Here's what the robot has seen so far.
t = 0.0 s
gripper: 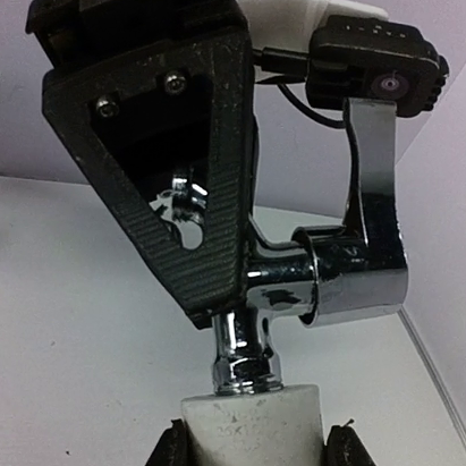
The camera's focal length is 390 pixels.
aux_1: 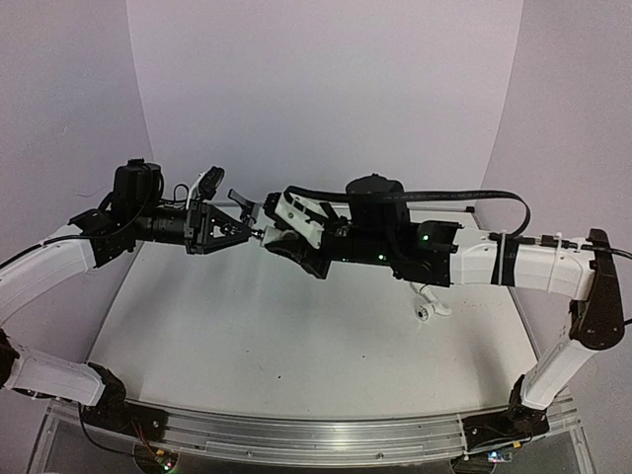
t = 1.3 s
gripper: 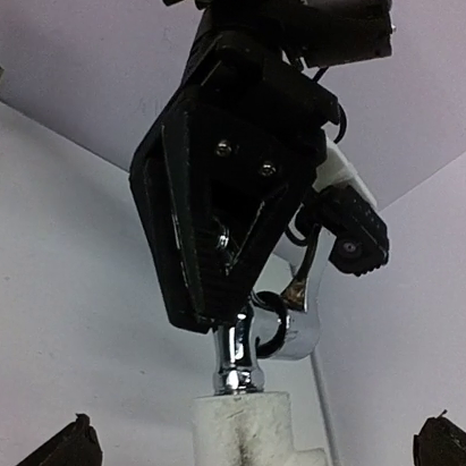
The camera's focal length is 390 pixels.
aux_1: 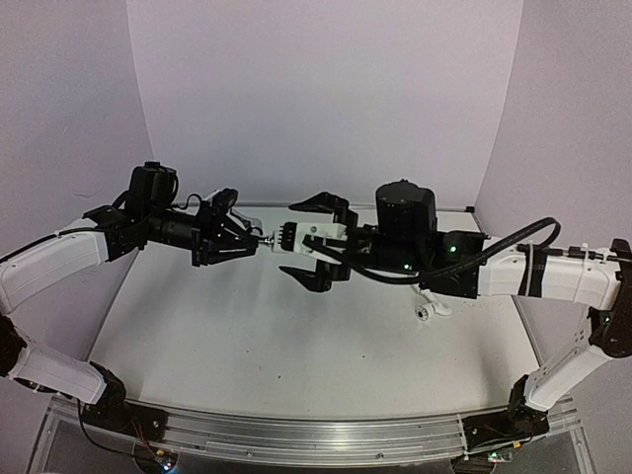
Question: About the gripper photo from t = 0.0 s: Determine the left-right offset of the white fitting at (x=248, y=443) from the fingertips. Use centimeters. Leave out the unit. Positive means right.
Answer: -0.4

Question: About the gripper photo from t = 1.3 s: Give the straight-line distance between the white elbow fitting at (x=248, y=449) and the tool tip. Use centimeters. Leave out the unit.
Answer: 3.0

